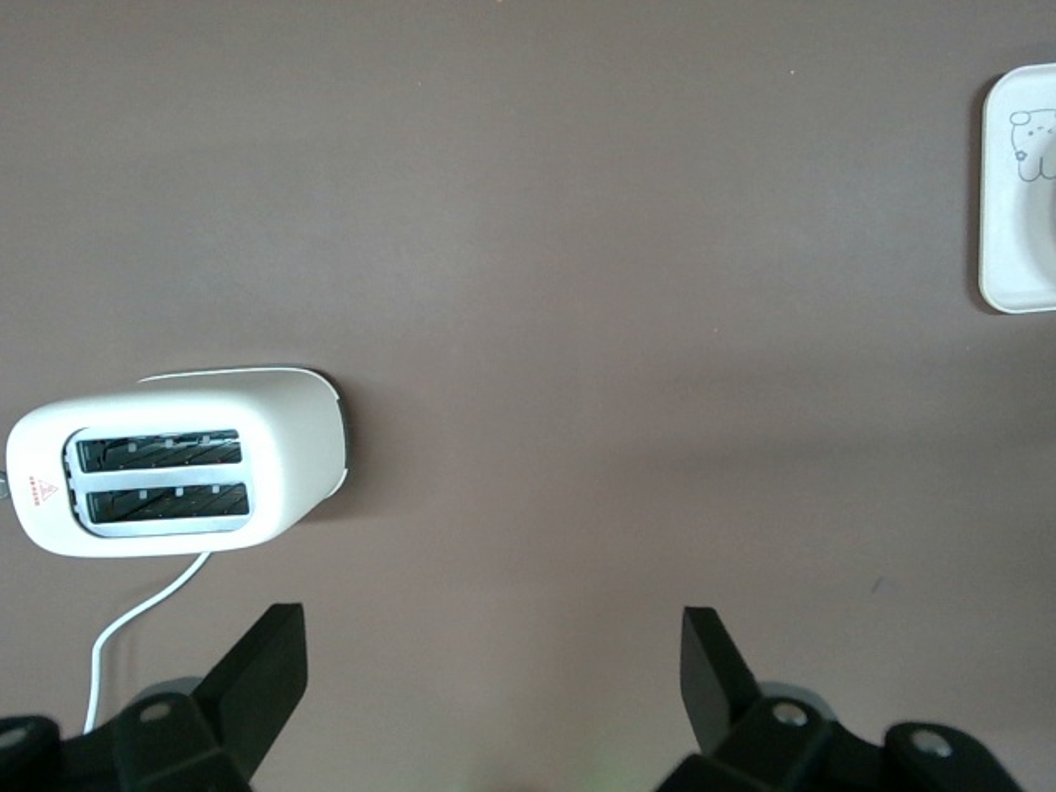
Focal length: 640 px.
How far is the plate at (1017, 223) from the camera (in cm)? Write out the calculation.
True size: about 21.7 cm
Opposite edges: (1018, 70), (1018, 312)
Size in pixels = 312 - 70 = 242 px
Depth = focal length * true size / size in pixels = 640 * 21.7 / 242 = 57.4 cm
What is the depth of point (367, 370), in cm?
63.0
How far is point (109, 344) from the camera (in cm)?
63.0
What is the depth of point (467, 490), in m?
0.646
